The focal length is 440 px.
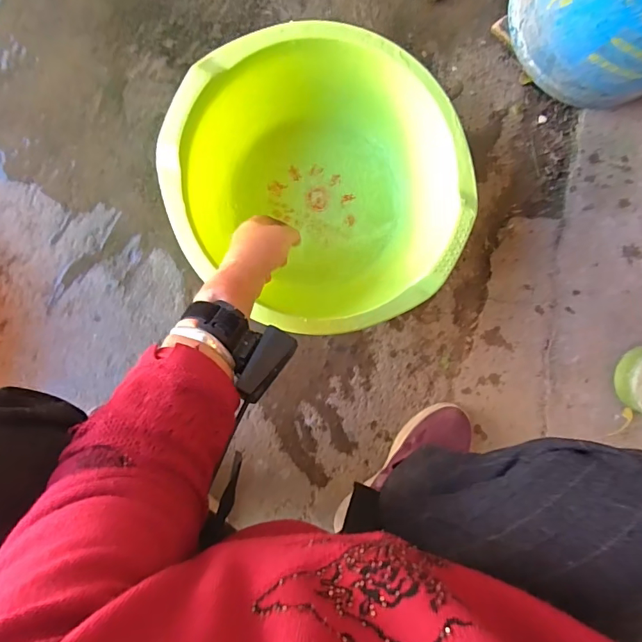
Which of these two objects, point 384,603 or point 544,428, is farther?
point 544,428

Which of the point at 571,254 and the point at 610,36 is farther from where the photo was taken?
the point at 571,254

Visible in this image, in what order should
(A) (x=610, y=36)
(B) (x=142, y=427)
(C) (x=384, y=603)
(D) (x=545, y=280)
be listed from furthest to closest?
(D) (x=545, y=280) > (A) (x=610, y=36) > (B) (x=142, y=427) > (C) (x=384, y=603)

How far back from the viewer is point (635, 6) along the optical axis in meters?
0.433

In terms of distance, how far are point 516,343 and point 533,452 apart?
335mm

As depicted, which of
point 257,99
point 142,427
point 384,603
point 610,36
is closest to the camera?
point 384,603

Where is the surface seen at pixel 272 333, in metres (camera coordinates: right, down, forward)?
(-0.045, 0.012, 0.415)

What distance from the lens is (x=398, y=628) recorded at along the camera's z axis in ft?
0.623

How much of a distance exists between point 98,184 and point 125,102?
0.118 m

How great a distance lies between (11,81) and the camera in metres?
0.597

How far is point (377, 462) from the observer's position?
679 mm

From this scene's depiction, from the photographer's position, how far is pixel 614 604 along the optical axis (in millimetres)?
285

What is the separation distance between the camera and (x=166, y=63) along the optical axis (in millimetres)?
609

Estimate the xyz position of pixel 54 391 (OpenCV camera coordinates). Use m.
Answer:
(-0.377, 0.099, 0.626)

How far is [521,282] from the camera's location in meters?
0.657

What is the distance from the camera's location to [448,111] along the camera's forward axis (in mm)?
510

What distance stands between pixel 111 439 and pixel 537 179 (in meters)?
0.666

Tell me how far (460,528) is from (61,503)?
0.283 metres

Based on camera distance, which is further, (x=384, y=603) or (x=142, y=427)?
(x=142, y=427)

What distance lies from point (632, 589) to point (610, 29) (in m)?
0.529

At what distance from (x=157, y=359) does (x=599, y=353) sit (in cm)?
63.7

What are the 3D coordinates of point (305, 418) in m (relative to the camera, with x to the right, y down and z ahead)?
(-0.024, 0.145, 0.664)

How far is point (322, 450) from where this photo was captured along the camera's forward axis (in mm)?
671
